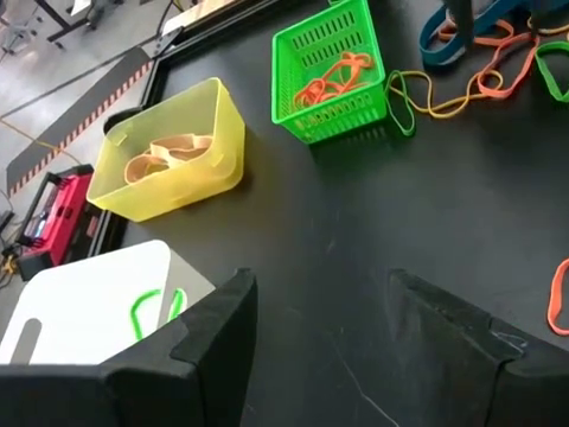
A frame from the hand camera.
Along the camera's viewing axis, the point at (66, 190) is sixty-four inches out.
Along the camera's viewing axis, the point at (219, 122) is sixteen inches out.
Along the camera's viewing axis, the point at (484, 271) is eleven inches out.
Along the camera's viewing axis, the point at (78, 129) is one hundred eleven inches out.
Along the camera's viewing axis, the point at (538, 203) is eleven inches out.
Along the camera's viewing axis, the point at (5, 199) is one hundred eleven inches out.
Looking through the camera, the point at (191, 113) is about nineteen inches away.
